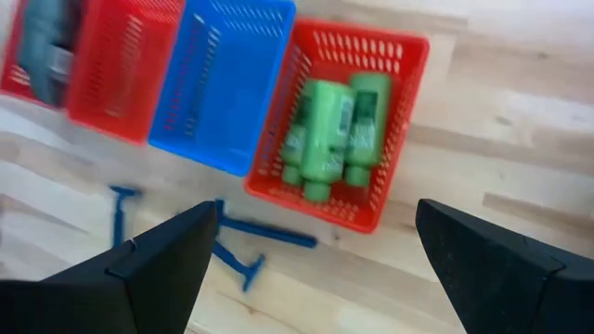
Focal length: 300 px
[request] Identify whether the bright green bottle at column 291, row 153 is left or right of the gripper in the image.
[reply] left
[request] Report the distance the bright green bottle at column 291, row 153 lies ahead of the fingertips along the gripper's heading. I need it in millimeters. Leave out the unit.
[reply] 167
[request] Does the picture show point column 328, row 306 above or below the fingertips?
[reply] below
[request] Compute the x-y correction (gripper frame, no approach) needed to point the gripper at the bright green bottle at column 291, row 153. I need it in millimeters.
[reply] 15 left; 30 down
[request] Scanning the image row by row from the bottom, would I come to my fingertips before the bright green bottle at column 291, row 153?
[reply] yes
